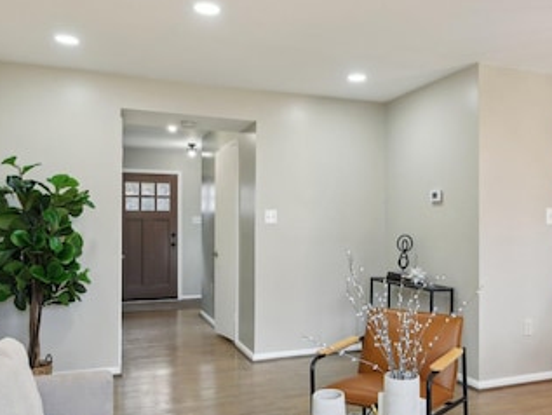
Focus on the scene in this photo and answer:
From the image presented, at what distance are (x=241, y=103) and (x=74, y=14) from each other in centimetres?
180

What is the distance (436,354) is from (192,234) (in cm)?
642

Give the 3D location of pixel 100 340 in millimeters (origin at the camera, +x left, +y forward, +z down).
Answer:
(1398, 4347, 1078)

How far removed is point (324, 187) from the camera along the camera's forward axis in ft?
16.5

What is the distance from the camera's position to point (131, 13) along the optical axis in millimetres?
3192

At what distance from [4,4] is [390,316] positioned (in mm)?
2777

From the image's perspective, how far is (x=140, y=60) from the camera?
160 inches

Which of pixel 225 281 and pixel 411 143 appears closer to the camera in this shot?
pixel 411 143

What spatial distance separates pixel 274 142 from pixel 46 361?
2.54m

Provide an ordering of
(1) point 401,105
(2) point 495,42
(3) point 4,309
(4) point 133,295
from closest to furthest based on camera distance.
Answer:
(2) point 495,42, (3) point 4,309, (1) point 401,105, (4) point 133,295

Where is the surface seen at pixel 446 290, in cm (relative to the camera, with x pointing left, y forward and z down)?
(-139, 413, 67)

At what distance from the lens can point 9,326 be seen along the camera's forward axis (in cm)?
417

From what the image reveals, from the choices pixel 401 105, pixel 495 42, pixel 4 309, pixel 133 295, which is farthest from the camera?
pixel 133 295

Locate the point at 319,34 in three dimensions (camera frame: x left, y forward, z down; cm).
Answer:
(-29, 342, -111)

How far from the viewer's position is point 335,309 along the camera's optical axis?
16.5 ft

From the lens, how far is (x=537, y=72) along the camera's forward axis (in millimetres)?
4103

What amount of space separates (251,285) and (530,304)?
7.96ft

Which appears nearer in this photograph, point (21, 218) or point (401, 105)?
point (21, 218)

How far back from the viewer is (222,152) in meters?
6.16

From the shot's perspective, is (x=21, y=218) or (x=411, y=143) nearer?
(x=21, y=218)

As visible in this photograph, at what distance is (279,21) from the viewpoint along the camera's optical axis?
10.7ft

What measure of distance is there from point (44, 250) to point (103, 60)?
4.80 ft

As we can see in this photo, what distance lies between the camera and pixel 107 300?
438 centimetres
